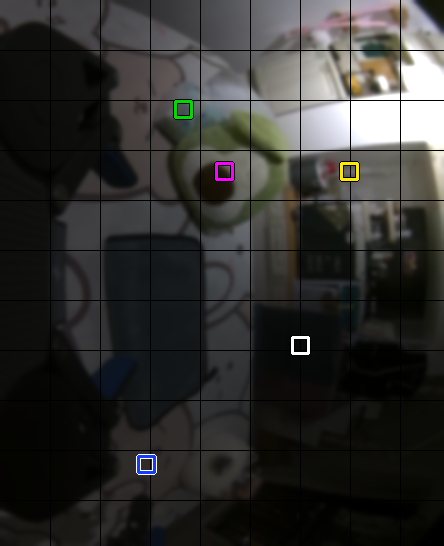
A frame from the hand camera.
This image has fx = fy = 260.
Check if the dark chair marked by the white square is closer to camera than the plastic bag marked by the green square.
nope
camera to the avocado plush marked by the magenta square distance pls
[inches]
14.7 in from the camera.
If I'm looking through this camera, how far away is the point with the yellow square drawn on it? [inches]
That's 74.5 in.
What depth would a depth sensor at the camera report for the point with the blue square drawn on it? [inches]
The point with the blue square drawn on it sits about 15.0 in away.
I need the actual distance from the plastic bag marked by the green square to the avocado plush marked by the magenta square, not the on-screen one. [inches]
approx 4.8 in
